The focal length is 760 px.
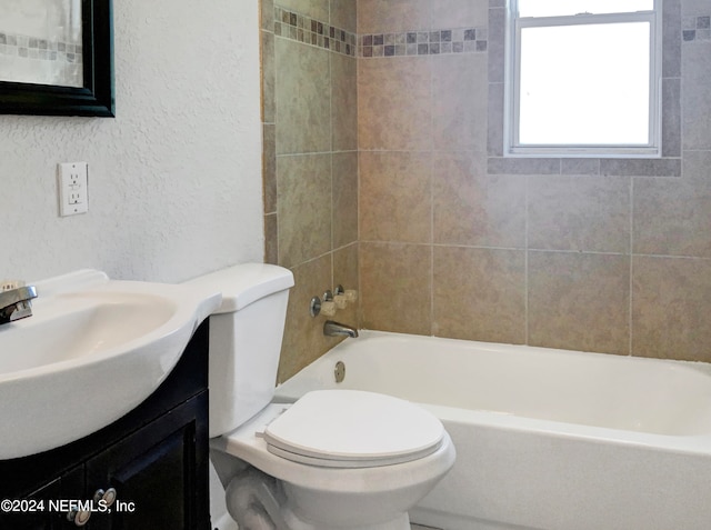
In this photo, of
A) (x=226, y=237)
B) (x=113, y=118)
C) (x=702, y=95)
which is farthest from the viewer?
(x=702, y=95)

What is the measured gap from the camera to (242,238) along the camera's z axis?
244 cm

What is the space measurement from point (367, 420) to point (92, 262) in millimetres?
818

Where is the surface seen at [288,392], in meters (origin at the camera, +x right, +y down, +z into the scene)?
(-0.23, 0.44, 2.65)

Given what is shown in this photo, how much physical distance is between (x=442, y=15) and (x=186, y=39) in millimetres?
1418

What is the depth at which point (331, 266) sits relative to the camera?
312 centimetres

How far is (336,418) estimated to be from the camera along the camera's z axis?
2064 mm

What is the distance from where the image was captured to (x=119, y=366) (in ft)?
3.90

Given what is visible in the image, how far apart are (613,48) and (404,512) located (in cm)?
205

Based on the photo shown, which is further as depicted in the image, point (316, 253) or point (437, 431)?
point (316, 253)

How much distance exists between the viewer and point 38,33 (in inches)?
61.7

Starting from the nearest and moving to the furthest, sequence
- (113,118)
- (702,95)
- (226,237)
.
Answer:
1. (113,118)
2. (226,237)
3. (702,95)

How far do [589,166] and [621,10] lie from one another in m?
0.63

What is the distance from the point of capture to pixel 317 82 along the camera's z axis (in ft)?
9.56

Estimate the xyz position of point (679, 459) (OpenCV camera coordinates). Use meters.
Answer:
(0.94, 0.56, 2.20)

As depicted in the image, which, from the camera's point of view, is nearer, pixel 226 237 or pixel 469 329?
pixel 226 237

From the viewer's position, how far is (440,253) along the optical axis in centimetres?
328

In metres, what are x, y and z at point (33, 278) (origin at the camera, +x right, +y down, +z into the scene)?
(-0.68, 0.03, 1.60)

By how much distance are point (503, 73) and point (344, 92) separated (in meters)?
0.65

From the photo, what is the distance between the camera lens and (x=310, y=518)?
2035 millimetres

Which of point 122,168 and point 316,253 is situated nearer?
point 122,168

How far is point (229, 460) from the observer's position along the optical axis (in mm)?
2166

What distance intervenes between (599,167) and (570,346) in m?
0.73
